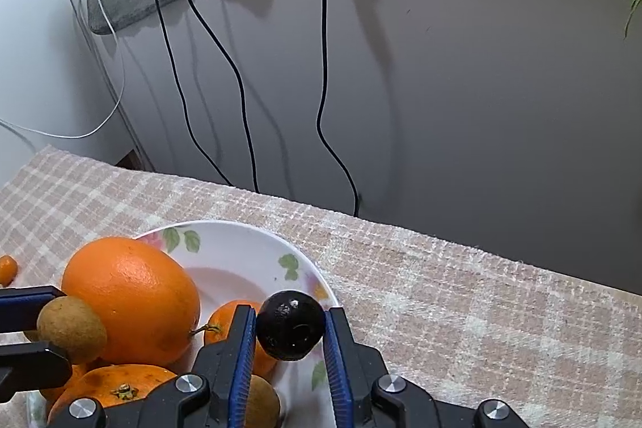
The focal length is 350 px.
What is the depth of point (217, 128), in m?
0.503
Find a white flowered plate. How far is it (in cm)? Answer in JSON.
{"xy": [233, 261], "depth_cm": 19.2}
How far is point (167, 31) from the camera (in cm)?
39.9
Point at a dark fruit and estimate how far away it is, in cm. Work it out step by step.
Position in the image: (290, 317)
Edges: (263, 303), (314, 345)
Apparent size = √((314 − 263)² + (345 − 303)²) = 66 px
Actual size ≈ 2.3 cm
Distance = focal length × actual size / apparent size = 350 × 2.3 / 66 = 12.2 cm
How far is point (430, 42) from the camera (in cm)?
26.6
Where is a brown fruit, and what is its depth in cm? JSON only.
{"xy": [262, 409], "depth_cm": 12.7}
